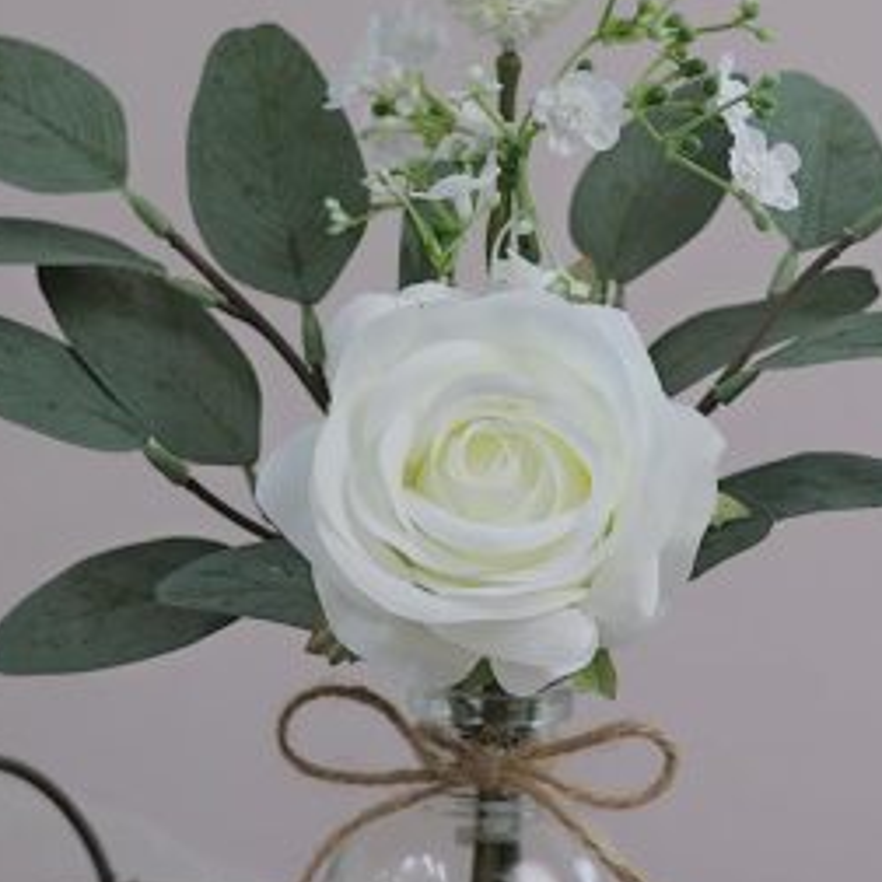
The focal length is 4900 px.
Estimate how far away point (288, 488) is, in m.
0.96
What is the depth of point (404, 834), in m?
1.02
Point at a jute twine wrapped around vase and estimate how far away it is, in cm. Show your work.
Pixel: (484, 782)
Edge pixels: (285, 757), (652, 803)
Size in pixels = sqrt((652 - 285)^2 + (803 - 757)^2) = 370 px
Actual size: about 7.6 cm
Distance from the camera = focal length * actual size / size in pixels = 4900 * 7.6 / 370 = 100.6 cm
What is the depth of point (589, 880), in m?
1.02
